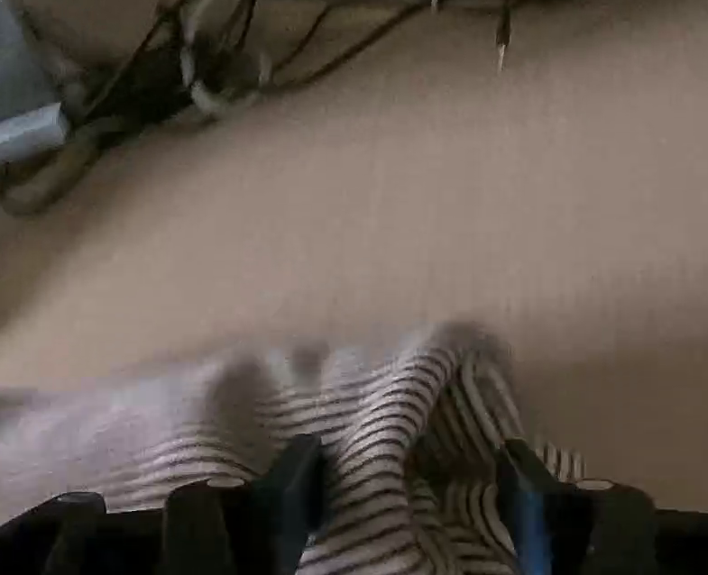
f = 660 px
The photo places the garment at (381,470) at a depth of 12 centimetres.
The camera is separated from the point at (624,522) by 8 centimetres.
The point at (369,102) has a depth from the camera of 40 centimetres.
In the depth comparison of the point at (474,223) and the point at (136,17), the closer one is the point at (474,223).
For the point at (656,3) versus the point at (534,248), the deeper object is the point at (656,3).
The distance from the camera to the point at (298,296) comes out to 30 centimetres.
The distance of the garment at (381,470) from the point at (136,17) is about 48 centimetres.
